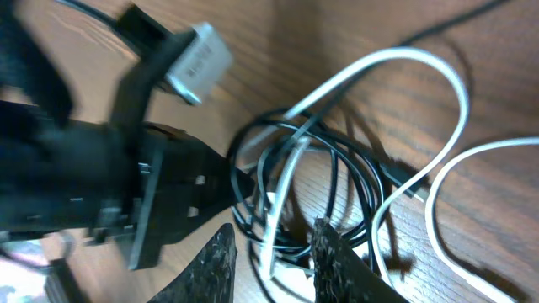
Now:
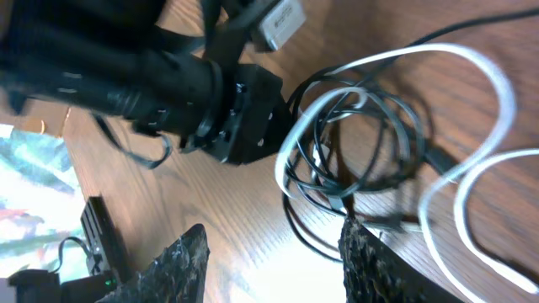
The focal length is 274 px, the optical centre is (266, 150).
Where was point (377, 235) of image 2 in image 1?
hidden
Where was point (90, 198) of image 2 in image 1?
[51, 261]
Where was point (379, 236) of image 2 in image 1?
hidden
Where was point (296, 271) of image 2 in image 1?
out of view
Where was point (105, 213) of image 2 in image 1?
[70, 276]
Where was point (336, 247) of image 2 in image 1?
on the gripper
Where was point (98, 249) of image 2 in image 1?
out of view
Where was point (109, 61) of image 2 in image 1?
out of view
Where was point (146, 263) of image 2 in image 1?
out of view
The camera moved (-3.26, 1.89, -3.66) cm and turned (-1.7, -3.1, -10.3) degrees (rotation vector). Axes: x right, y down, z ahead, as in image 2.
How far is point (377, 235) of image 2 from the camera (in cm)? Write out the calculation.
Match in image 1: hidden, so can't triangulate
Depth ≈ 22.0 cm
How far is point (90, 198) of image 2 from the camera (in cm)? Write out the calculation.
Match in image 1: (51, 261)
Lens distortion: small
Corrected for the turn = (51, 261) rotated by (1.7, 3.1, 10.3) degrees = (61, 211)
Parallax in x = 61 − 90 = -29 px
Pixels from centre = 61 − 266 = -205 px
Depth = (focal length × move right − pixels from centre × move ahead) ÷ parallax = (274 × (-3.26) − (-205) × (-3.66)) ÷ (-29) = (-893.24 − 750.3) ÷ (-29) = -1643.54 ÷ (-29) = 56.7 cm
